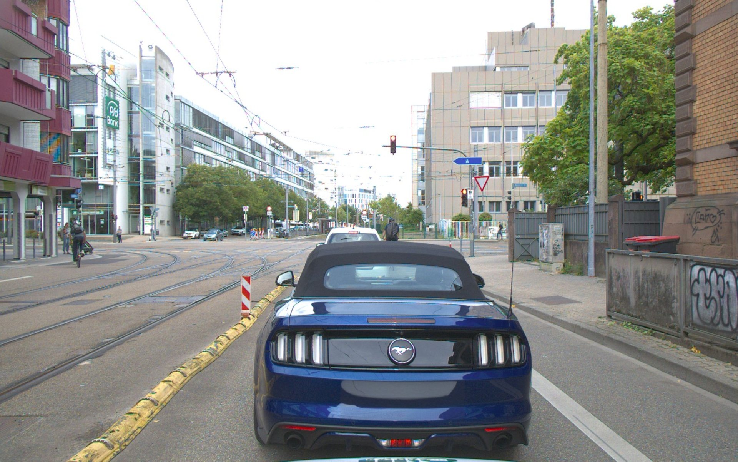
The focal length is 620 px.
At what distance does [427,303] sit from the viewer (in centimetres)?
398

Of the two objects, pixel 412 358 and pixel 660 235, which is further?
pixel 660 235

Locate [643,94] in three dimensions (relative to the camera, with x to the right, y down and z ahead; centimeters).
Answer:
(1056, -497, 2438)

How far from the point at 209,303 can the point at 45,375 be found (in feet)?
19.4

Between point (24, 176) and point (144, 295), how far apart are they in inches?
628

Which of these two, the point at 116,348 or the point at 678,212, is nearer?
the point at 116,348

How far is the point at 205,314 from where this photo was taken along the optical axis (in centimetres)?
1085

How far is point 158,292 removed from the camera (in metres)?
14.7

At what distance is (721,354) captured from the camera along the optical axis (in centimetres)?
687

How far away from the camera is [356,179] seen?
195 ft

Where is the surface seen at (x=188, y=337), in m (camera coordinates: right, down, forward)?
(-2.58, 1.45, 8.58)

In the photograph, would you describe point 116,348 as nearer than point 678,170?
Yes

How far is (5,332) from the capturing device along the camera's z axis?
9.18 m

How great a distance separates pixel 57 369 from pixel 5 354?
1307 mm

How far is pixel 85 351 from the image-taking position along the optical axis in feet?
25.1

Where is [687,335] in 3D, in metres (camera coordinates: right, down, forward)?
(3.80, 1.25, 7.55)

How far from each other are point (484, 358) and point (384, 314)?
24.8 inches

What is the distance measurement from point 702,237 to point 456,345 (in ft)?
32.0

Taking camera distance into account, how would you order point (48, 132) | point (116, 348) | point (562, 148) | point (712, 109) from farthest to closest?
1. point (48, 132)
2. point (562, 148)
3. point (712, 109)
4. point (116, 348)

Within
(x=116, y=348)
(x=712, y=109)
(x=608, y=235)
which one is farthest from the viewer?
(x=608, y=235)

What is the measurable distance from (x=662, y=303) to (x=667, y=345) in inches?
29.7

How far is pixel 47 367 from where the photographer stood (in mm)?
6733

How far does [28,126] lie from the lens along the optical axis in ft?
96.6
